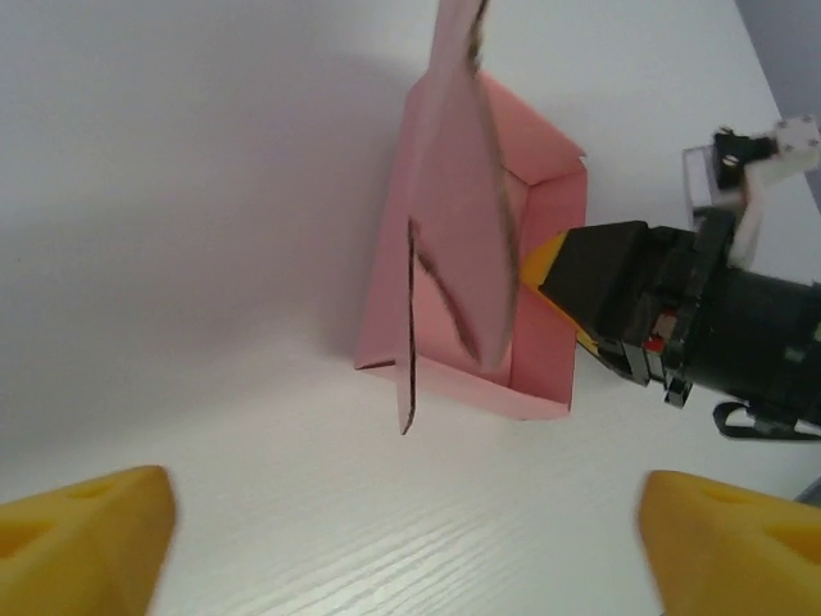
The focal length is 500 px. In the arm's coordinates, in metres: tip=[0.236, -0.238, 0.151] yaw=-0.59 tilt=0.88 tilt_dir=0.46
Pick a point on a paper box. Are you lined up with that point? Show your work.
Paper box: pixel (462, 383)
Spot straight below the gripper: (246, 469)
Offset right in the image ≈ 0.086 m
Offset up in the image ≈ 0.037 m
Image right, in the arm's axes = (cos(yaw), sin(yaw)) = (cos(-0.59), sin(-0.59)) = (0.831, -0.556)
Image up, in the arm's axes = (-sin(yaw), cos(yaw)) = (0.556, 0.831)
Move = offset right × image right + offset up × image up = 0.086 × (0.831, -0.556) + 0.037 × (0.556, 0.831) = (0.092, -0.017) m
Goal = tip + move = (0.236, -0.238) + (0.092, -0.017) = (0.328, -0.255) m
Distance to move = √(0.092² + (-0.017)²) = 0.094 m
Lined up (within 0.02 m)? 0.094 ≥ 0.02, so no
